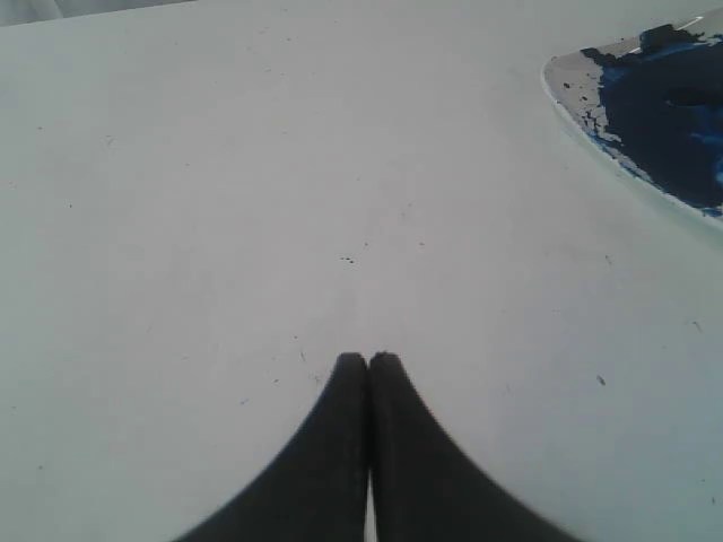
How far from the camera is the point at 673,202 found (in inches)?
11.86

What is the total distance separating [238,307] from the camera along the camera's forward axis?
30.9 centimetres

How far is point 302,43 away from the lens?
1.760 feet

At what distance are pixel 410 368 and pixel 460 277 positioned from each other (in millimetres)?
64

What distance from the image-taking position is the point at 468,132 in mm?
400

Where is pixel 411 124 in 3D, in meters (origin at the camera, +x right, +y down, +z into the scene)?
(0.039, -0.091, 0.416)

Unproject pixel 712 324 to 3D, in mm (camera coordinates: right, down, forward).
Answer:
(165, 37, 264)

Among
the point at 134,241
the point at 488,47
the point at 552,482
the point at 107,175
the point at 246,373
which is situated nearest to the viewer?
the point at 552,482

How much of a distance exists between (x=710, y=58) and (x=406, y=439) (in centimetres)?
44.5

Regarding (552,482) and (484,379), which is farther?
(484,379)

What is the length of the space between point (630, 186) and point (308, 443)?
0.31 meters

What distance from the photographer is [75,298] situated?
1.092 ft

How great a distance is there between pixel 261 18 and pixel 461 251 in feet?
1.30

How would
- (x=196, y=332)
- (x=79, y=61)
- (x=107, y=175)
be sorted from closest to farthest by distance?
(x=196, y=332) < (x=107, y=175) < (x=79, y=61)

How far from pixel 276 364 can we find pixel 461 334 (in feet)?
0.31

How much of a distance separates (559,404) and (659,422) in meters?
0.04

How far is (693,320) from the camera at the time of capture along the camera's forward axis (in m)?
0.27

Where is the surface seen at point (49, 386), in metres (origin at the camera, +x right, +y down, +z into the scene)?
(-0.159, 0.072, 0.288)

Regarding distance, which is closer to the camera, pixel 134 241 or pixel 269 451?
pixel 269 451

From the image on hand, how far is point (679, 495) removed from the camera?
0.21 metres

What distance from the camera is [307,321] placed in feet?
0.97

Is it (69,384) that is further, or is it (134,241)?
(134,241)

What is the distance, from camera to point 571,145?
14.76 inches
